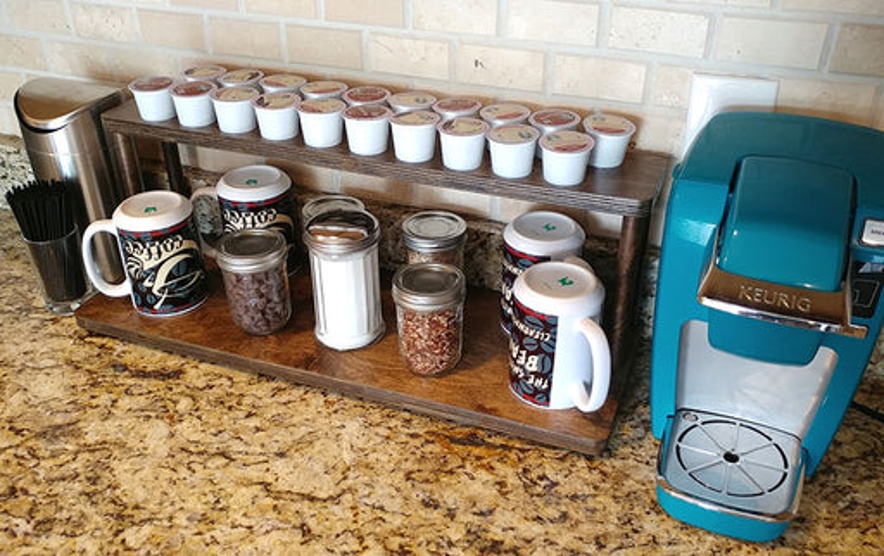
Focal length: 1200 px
Before I do anything, I need to know how wide the stainless steel canister seen at <75, 149> is. A rough figure will do. -> 12 centimetres
Compared to 10 centimetres, is the jar of red pepper flakes seen at <429, 316> wider? -> nope
What's the minimum gripper opening that fits around the white coffee mug seen at <560, 337>? A rough figure will do. -> 9 centimetres
